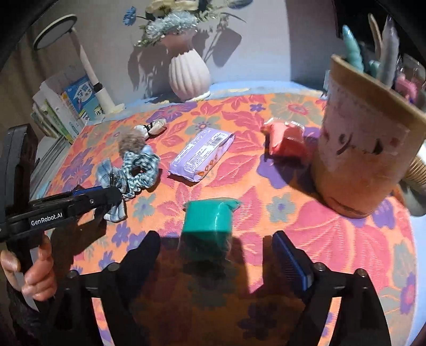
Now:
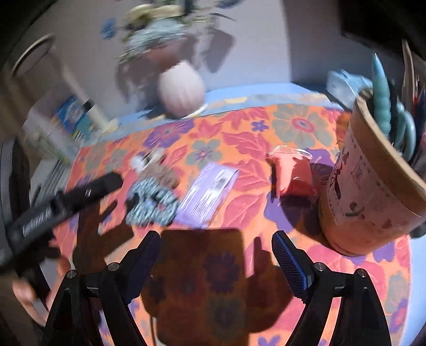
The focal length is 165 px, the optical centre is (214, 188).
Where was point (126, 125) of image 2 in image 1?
[131, 108]
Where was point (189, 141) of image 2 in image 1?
[190, 117]
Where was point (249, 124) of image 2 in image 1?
[247, 106]
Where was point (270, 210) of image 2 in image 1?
[263, 168]
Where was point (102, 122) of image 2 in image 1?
[109, 105]
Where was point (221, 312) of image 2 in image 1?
[205, 269]
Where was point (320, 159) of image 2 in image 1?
[313, 133]
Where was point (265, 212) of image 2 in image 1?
[258, 170]
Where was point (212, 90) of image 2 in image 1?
[217, 83]
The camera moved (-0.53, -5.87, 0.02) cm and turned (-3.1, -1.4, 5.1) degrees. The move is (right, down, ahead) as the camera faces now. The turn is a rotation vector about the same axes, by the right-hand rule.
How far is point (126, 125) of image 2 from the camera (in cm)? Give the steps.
Match in image 1: (131, 108)
Lens distortion: too large to triangulate
Depth by eye ≈ 41.4 cm
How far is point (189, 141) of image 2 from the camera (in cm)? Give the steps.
Match in image 1: (190, 117)
Lens distortion: too large to triangulate
Depth by eye ≈ 26.8 cm
